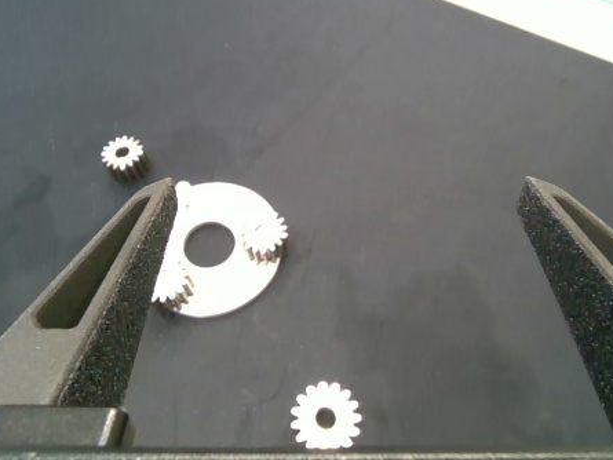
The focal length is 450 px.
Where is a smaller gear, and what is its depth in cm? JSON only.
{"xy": [265, 237], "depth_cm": 40.6}
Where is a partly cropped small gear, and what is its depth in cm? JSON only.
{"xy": [325, 420], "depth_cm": 34.3}
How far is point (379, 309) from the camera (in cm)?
39.9
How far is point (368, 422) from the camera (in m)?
0.352
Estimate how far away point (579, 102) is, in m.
0.529
